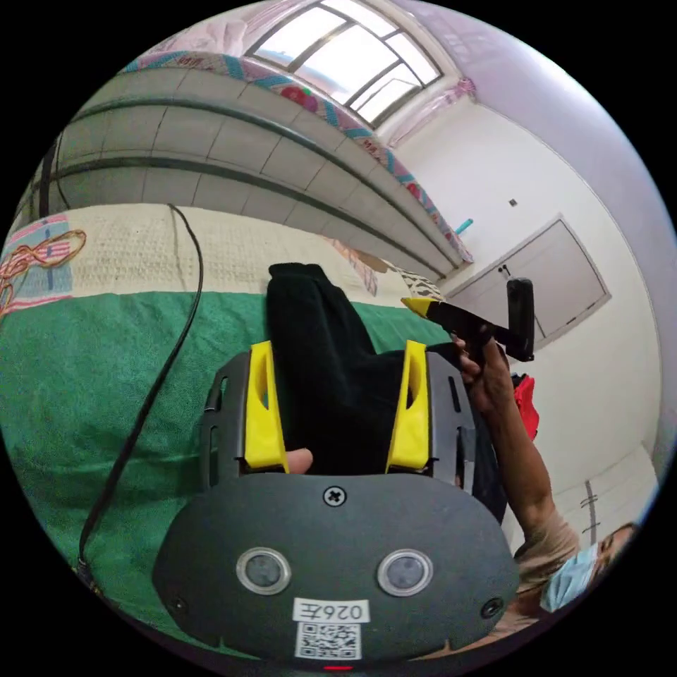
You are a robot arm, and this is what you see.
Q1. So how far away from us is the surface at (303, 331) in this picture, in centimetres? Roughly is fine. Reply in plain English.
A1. The scene depth at the surface at (303, 331) is 21 cm.

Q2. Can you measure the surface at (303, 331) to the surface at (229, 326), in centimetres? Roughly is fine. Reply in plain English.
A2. The surface at (303, 331) and the surface at (229, 326) are 8 cm apart.

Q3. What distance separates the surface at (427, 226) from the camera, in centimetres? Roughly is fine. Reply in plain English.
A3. The surface at (427, 226) appears at a camera distance of 127 cm.

